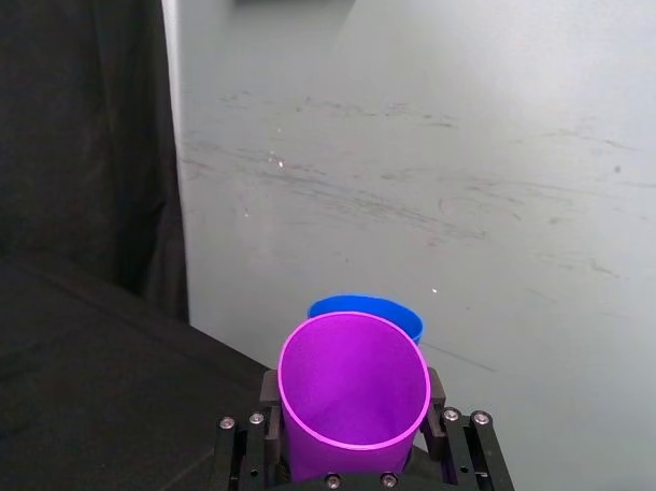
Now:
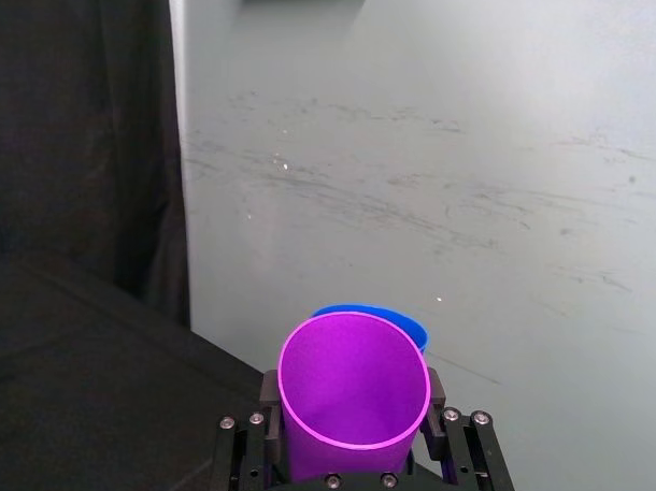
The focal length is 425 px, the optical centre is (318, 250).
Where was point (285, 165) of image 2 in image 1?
[280, 163]
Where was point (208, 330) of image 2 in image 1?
[206, 324]
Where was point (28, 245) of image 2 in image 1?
[28, 247]
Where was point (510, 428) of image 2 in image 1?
[505, 414]
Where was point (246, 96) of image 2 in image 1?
[241, 95]
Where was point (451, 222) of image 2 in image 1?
[444, 215]
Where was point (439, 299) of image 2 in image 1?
[434, 290]
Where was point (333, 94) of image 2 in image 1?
[326, 91]
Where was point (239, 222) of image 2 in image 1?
[236, 221]
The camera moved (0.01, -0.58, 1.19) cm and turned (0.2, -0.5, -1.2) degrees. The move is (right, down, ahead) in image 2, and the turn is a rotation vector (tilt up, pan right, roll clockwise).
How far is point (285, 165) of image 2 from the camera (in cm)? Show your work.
Match in image 1: (280, 163)
Lens distortion: small
Corrected for the turn = (280, 163) rotated by (-0.2, 0.5, 1.2) degrees = (286, 164)
Shift in x = 286 − 285 = 1 px, too small to triangulate
Estimated depth ≈ 75.6 cm
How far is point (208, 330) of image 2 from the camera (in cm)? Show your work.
Match in image 1: (206, 324)
Lens distortion: small
Corrected for the turn = (206, 324) rotated by (-0.2, 0.5, 1.2) degrees = (208, 323)
Shift in y = 323 − 330 = -7 px, too small to triangulate
Estimated depth ≈ 101.5 cm
